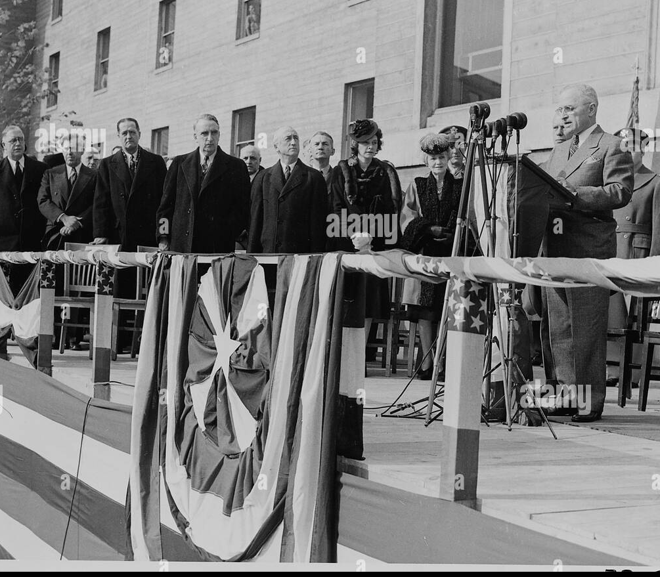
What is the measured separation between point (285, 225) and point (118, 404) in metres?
2.14

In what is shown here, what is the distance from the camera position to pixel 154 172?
348 inches

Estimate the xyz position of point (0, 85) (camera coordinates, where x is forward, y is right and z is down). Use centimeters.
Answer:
(2136, -666, -411)

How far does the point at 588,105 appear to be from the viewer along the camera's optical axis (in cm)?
559

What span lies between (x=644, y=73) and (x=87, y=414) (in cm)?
667

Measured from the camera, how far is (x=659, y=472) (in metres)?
4.16

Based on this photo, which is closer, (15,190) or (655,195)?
(655,195)

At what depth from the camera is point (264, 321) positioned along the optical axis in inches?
183

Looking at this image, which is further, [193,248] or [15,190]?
[15,190]

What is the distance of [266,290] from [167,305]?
94 centimetres

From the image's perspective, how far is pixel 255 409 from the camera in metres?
4.61

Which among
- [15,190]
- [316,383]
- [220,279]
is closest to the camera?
[316,383]

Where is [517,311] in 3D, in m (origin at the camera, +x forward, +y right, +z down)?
(5.52, 0.99, 0.12)

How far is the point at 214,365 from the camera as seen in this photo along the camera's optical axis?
4946mm

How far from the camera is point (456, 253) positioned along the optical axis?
488 cm

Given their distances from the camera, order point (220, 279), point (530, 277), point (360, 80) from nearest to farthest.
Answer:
1. point (530, 277)
2. point (220, 279)
3. point (360, 80)

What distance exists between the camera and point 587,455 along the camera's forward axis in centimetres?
452

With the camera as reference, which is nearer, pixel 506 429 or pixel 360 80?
pixel 506 429

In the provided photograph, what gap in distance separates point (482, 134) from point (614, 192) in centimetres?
85

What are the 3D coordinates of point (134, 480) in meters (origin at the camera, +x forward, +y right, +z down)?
(5.40, -0.99, 0.98)

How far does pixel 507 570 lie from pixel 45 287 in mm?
4995

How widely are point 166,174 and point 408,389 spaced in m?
2.72
